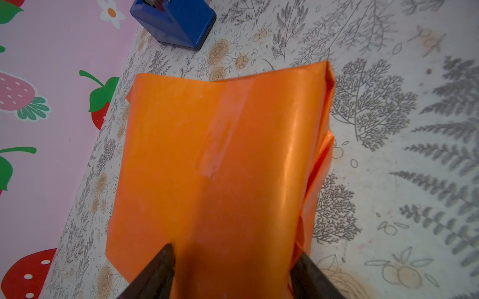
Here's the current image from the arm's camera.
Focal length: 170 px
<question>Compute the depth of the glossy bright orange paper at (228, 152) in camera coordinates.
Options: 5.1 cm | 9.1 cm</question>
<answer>9.1 cm</answer>
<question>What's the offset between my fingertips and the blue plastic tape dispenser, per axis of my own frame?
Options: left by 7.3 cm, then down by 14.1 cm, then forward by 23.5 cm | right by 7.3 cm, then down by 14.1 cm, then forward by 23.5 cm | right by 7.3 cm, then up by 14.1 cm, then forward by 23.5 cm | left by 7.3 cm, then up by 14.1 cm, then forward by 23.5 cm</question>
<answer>left by 7.3 cm, then up by 14.1 cm, then forward by 23.5 cm</answer>
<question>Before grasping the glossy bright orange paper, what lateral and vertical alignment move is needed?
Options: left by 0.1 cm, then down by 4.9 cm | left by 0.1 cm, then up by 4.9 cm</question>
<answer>left by 0.1 cm, then up by 4.9 cm</answer>
